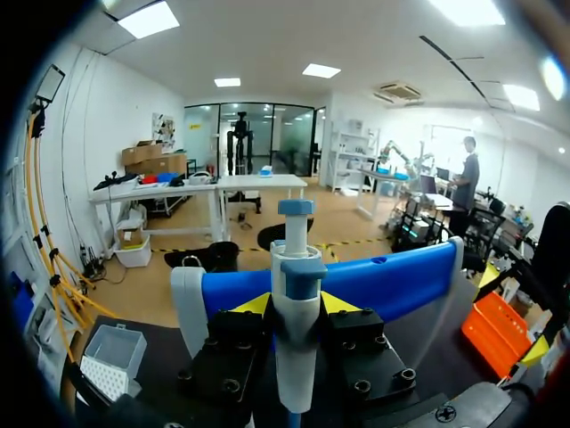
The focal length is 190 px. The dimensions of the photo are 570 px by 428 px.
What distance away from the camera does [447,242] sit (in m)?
0.172

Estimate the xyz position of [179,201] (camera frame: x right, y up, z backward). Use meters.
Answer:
(-2.211, 0.428, -3.155)

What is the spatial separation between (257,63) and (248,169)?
2.072m

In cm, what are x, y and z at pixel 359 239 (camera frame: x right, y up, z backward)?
(84.9, -21.0, -236.0)

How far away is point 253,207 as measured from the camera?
3.173 metres

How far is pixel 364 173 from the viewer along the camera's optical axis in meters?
3.034

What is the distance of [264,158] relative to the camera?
17.904 ft

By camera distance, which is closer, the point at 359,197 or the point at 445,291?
the point at 445,291

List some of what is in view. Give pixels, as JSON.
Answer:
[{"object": "pipette", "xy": [294, 268]}]

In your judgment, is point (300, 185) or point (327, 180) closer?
point (300, 185)

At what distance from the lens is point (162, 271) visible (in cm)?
145.5

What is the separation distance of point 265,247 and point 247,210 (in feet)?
6.008

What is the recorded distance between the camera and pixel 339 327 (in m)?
0.065

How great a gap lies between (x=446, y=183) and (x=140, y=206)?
6.938m

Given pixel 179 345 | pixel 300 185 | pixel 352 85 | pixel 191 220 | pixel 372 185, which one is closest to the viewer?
pixel 179 345

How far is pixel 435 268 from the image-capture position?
154mm

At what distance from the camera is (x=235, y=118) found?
4793 mm

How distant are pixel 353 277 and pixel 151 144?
4127mm
